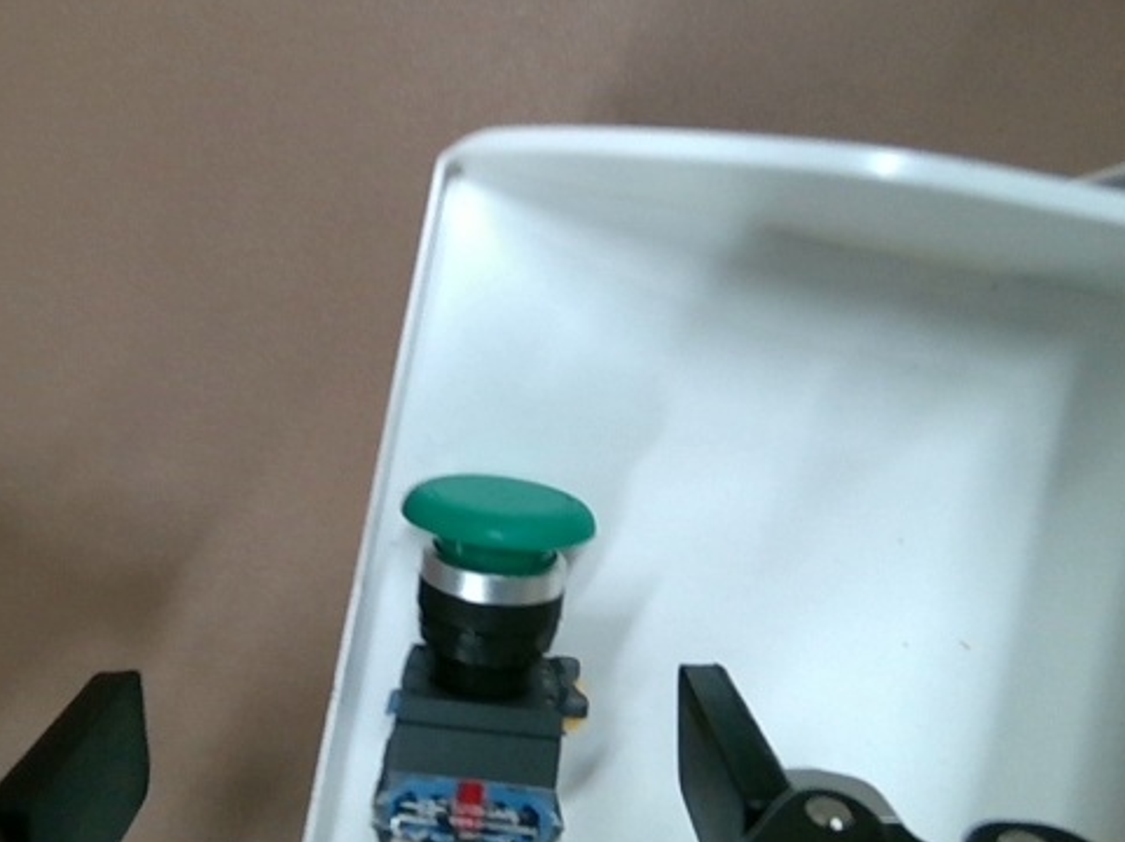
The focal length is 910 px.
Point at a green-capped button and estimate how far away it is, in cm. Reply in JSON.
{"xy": [494, 525], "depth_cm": 16.2}
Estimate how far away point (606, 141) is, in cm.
15.7
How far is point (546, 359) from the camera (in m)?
0.193
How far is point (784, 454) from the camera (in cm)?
19.2
